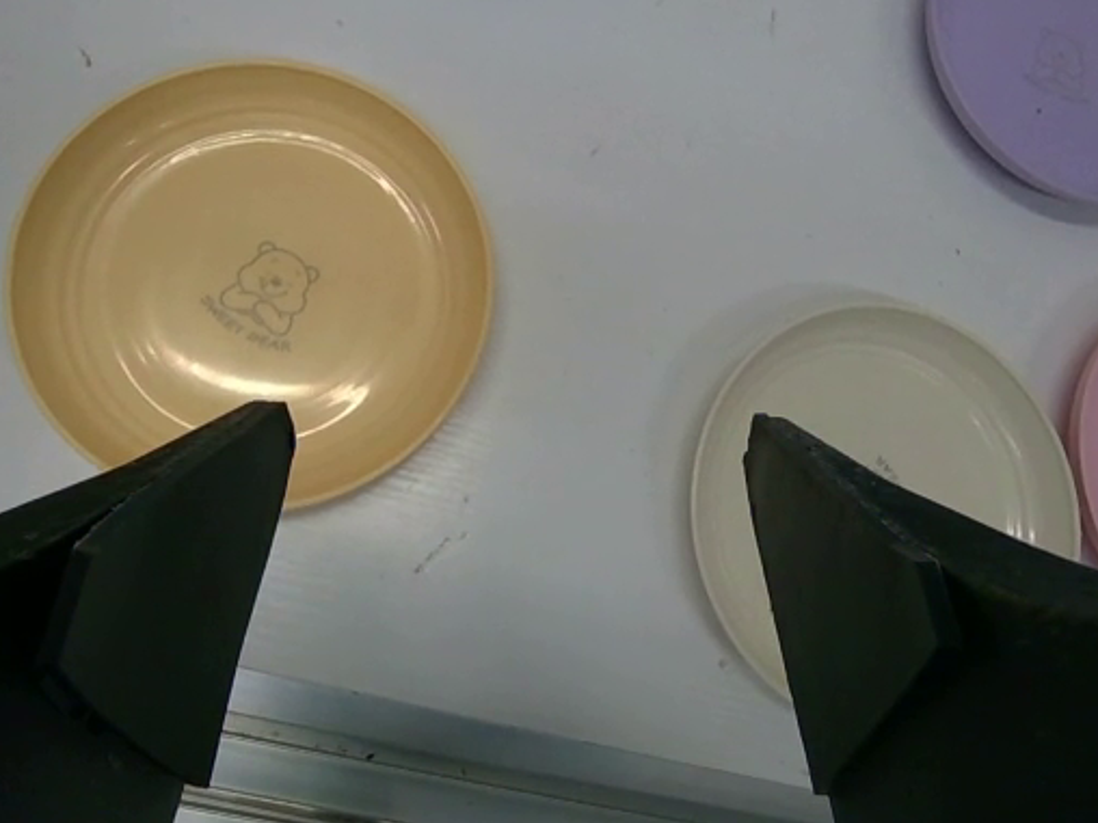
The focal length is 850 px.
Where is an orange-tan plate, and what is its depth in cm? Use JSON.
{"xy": [251, 284], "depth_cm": 37.5}
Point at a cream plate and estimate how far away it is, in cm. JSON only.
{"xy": [915, 402], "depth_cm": 42.8}
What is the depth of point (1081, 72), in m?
0.493
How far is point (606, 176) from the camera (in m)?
0.423
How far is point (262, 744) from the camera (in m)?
0.345
